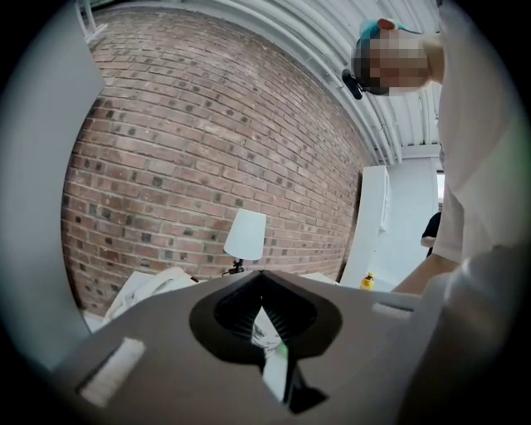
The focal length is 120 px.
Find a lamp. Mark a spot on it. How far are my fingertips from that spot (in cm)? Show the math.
Where the fingertips would meet: at (272, 267), depth ≈ 11.0 cm
Lamp: at (244, 244), depth ≈ 43.5 cm
Forward = object depth - fingertip depth = 43.5 - 11.0 = 32.5 cm
Right of the fingertips ≈ -7.7 cm
Down from the fingertips ≈ 6.9 cm
Straight-line distance = √(forward² + right² + down²) = √(32.5² + (-7.7)² + 6.9²) = 34.1 cm
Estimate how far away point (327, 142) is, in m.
0.920
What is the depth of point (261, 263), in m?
0.695
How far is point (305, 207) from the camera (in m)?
0.834
